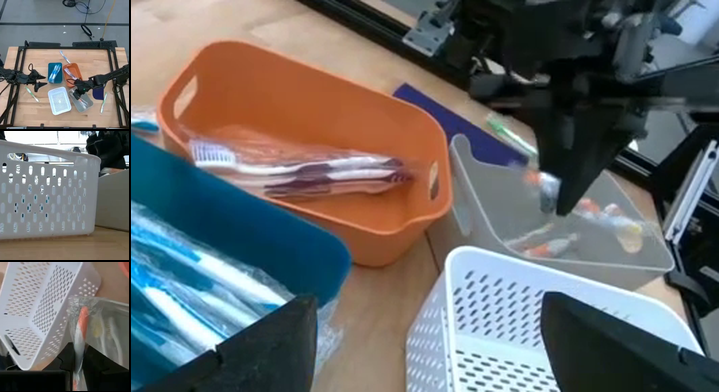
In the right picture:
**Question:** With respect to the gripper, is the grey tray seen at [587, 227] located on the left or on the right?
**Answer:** right

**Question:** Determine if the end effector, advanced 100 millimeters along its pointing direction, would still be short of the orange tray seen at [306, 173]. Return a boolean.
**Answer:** True

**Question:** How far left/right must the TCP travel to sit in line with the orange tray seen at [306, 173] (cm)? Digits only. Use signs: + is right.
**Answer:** -7.5

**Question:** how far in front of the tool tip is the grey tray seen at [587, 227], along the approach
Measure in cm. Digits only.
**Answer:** 31.0

